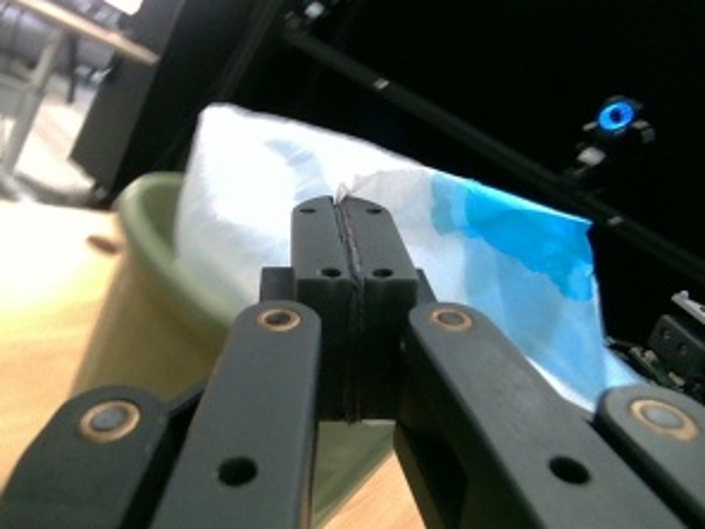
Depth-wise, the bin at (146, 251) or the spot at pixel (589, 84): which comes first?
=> bin at (146, 251)
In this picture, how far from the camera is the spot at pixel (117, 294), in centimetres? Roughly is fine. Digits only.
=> 24
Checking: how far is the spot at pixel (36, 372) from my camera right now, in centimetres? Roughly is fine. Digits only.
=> 38
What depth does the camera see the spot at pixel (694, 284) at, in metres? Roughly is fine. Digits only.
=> 1.17
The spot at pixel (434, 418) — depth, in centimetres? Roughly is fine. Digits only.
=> 8
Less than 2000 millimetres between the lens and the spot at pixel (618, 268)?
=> yes
